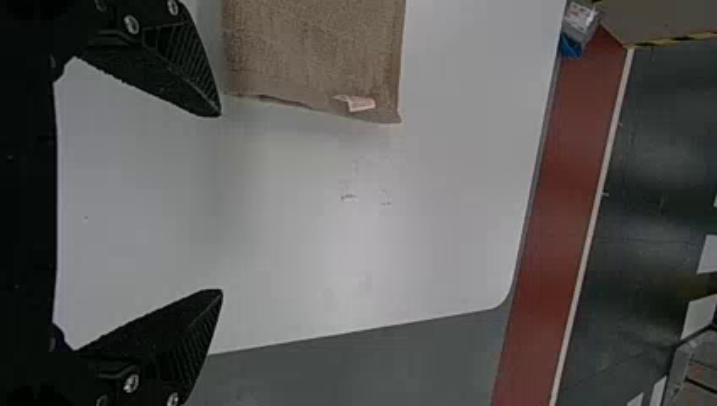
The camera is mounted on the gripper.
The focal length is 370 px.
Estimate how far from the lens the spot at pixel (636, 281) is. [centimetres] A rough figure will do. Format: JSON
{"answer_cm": 352}

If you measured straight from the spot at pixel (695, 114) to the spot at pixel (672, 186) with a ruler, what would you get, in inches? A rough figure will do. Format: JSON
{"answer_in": 33}

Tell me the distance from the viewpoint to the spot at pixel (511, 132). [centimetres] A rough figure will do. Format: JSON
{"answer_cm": 49}

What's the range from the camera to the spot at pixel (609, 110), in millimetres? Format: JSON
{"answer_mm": 2546}

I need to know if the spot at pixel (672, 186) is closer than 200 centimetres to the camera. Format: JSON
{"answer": false}

